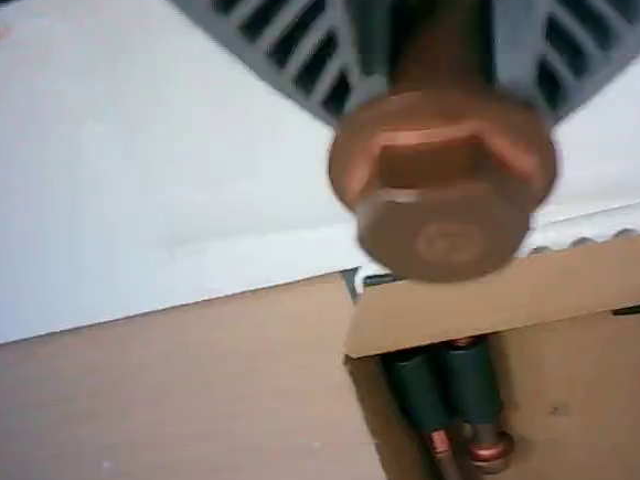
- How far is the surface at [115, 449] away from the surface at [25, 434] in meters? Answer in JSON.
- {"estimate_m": 0.053}
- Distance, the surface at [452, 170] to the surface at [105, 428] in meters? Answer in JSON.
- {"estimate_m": 0.285}
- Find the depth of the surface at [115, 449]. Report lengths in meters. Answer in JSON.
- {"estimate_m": 0.283}
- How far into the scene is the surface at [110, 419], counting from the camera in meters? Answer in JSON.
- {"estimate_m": 0.284}
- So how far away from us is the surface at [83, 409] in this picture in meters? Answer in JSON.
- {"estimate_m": 0.284}
